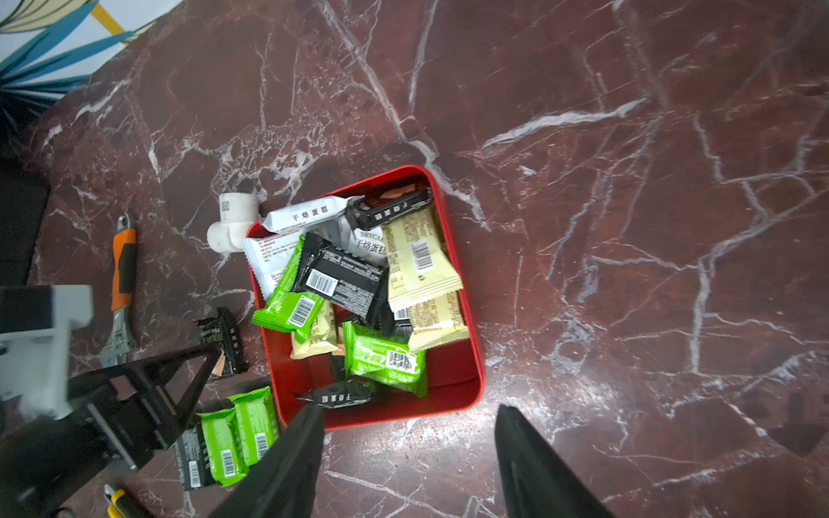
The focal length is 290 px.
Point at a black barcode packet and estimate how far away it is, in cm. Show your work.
Location: (332, 274)
Edges: (331, 301), (353, 255)
Size in the image = √((353 − 331)² + (301 − 255)²) = 51 px
Real size ≈ 4.2 cm
Distance = focal length × real size ÷ size in the image = 290 × 4.2 ÷ 51 = 23.9 cm
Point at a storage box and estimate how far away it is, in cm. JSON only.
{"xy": [453, 362], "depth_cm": 27.6}
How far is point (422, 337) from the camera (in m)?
0.24
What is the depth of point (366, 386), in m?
0.25
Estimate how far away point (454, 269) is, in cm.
21.9
